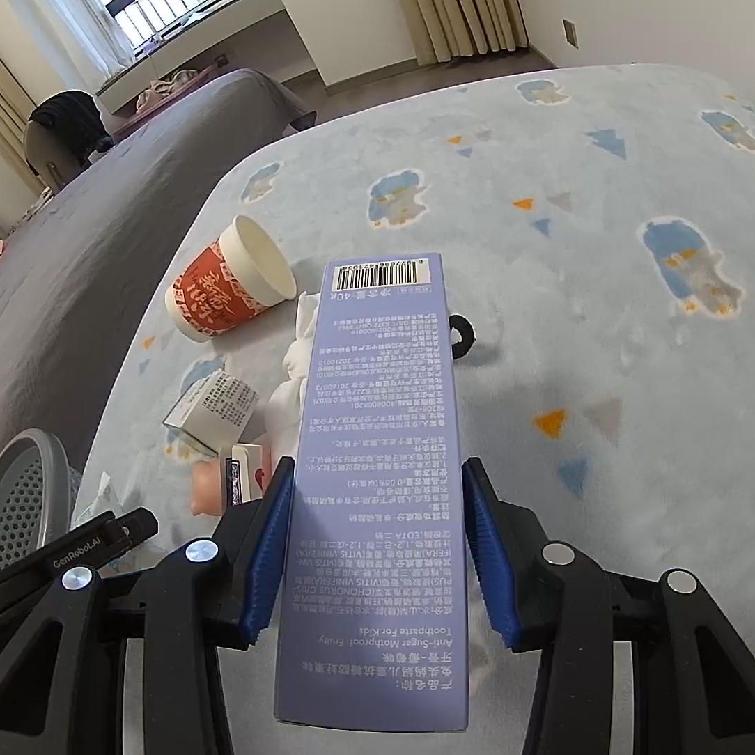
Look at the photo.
1. will need to grip the long purple toothpaste box seen at <370, 653>, how wide is it
Tell me briefly.
In reality, the long purple toothpaste box seen at <370, 653> is 1.6 inches wide.
